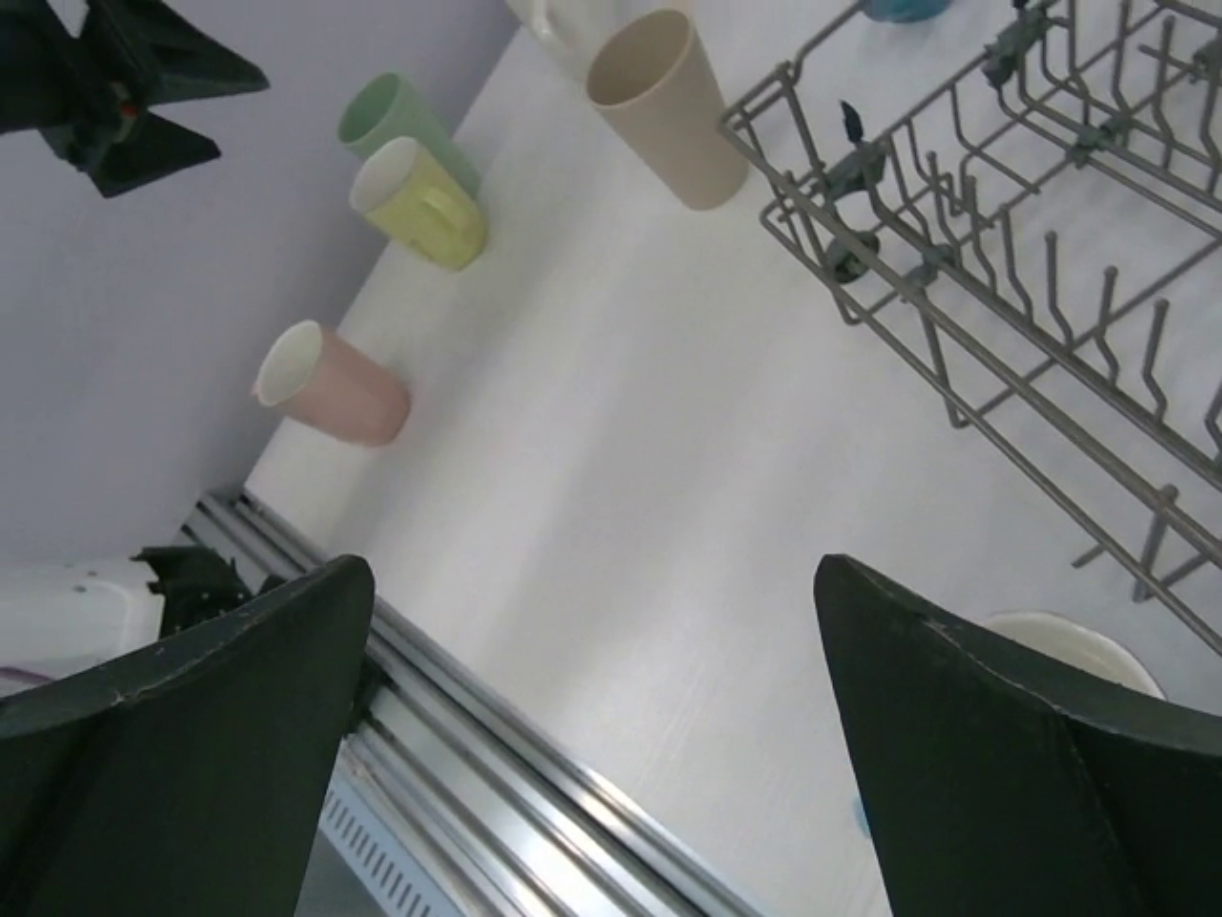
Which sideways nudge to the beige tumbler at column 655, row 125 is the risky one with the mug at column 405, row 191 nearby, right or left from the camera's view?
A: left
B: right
A
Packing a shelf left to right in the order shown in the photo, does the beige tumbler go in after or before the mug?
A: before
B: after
B
